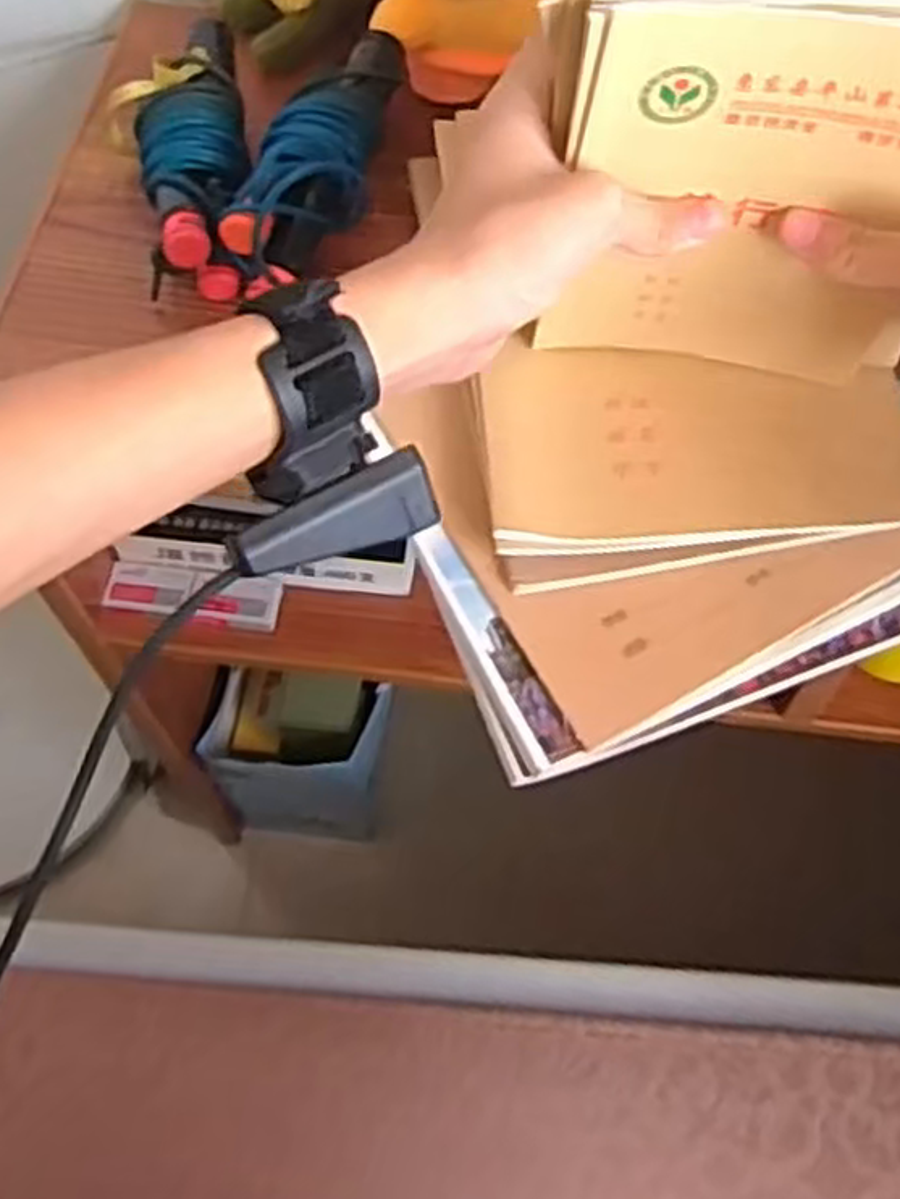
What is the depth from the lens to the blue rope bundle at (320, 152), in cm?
58.0
